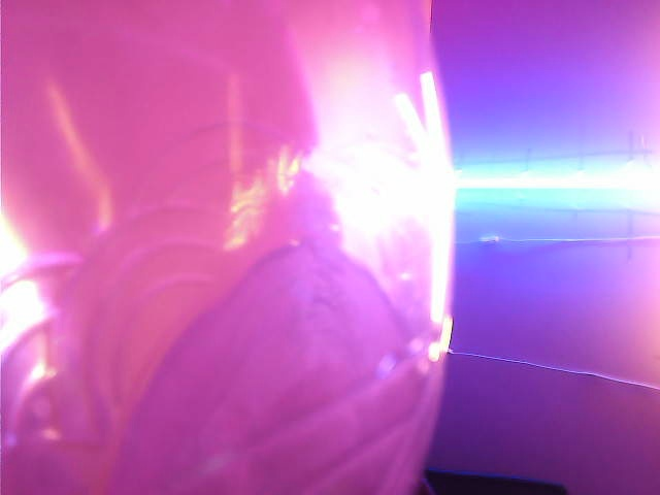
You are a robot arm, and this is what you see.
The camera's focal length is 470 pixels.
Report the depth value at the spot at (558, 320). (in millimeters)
About 1589 mm.
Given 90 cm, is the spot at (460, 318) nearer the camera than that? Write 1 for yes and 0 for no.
0
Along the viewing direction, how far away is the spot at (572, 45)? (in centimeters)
About 161.0 cm.
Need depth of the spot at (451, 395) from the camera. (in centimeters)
About 171.8 cm.
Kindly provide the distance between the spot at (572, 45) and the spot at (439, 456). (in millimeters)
About 1520 mm.
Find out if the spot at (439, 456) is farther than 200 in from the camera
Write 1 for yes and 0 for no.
0
